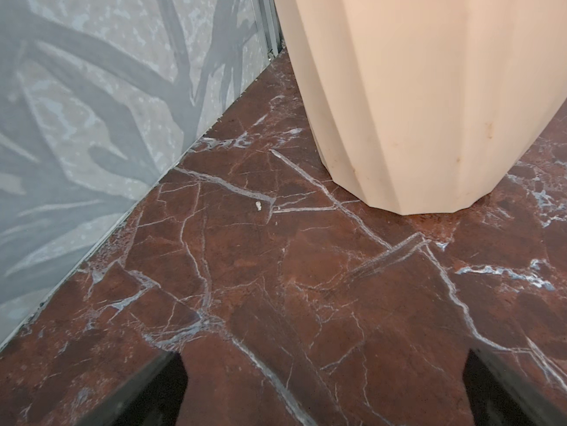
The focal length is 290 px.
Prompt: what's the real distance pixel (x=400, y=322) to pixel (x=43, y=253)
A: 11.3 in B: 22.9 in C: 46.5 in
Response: A

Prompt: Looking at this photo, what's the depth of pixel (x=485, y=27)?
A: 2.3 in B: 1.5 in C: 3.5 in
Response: C

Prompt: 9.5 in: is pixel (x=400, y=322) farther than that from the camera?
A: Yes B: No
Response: B

